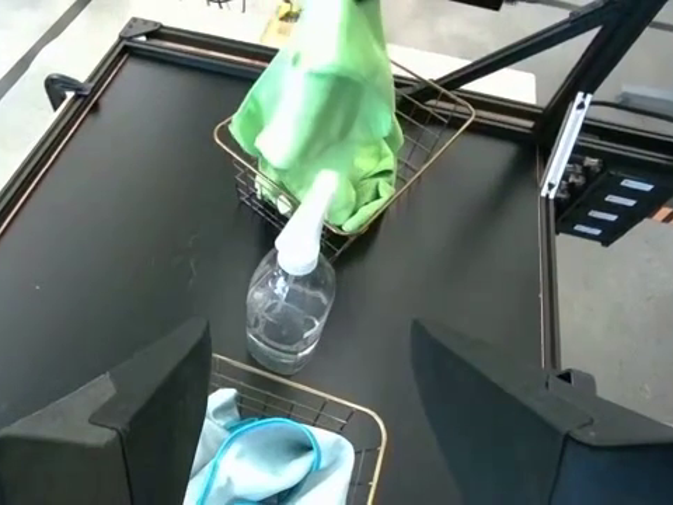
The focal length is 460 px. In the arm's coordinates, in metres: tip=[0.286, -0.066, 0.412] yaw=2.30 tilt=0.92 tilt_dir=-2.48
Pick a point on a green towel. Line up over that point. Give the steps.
Green towel: at (313, 124)
Where the gripper would land: (253, 483)
Offset right in the picture ≈ 0.045 m
Offset up in the picture ≈ 0.299 m
Picture right, in the arm's axes = (cos(yaw), sin(yaw)) = (cos(2.30), sin(2.30)) = (-0.666, 0.746)
Picture up, in the arm's axes = (-sin(yaw), cos(yaw)) = (-0.746, -0.666)
Move = offset right × picture right + offset up × picture up = 0.045 × (-0.666, 0.746) + 0.299 × (-0.746, -0.666) = (-0.253, -0.166) m
Target = tip + move = (0.286, -0.066) + (-0.253, -0.166) = (0.033, -0.232) m
Length of the move = √((-0.253)² + (-0.166)²) = 0.303 m
Lined up before the move (within 0.02 m)? 0.303 ≥ 0.02, so no
